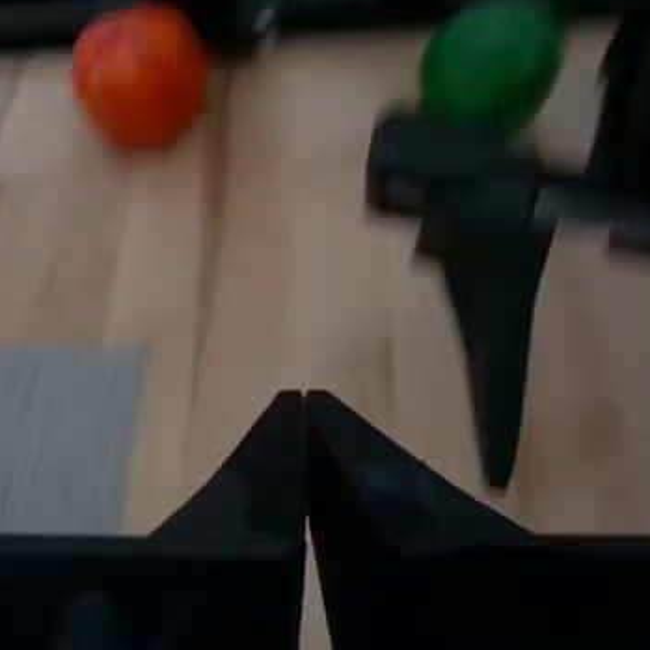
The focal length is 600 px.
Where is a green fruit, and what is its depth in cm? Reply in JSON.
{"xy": [494, 53], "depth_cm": 30.3}
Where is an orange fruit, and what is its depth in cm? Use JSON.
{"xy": [136, 47], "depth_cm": 33.5}
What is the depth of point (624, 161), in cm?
16.1
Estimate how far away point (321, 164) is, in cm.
35.5
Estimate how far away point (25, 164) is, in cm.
37.8
